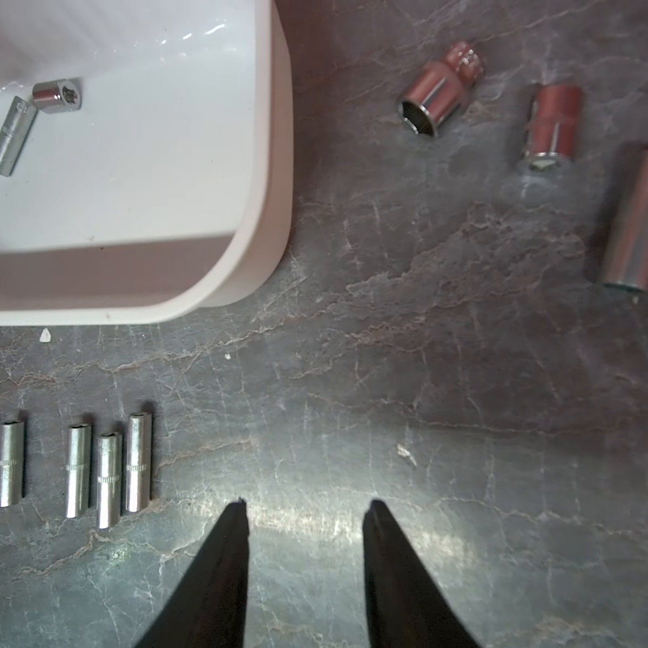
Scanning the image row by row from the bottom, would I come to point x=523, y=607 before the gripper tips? Yes.
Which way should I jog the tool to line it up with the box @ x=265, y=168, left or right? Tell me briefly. Left, I think.
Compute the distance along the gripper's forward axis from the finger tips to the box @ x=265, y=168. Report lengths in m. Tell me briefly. About 0.064 meters along the axis.
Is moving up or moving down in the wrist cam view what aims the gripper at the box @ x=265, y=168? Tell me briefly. Shift up.
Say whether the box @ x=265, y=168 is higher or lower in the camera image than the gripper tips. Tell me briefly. The box @ x=265, y=168 is higher in the camera image.
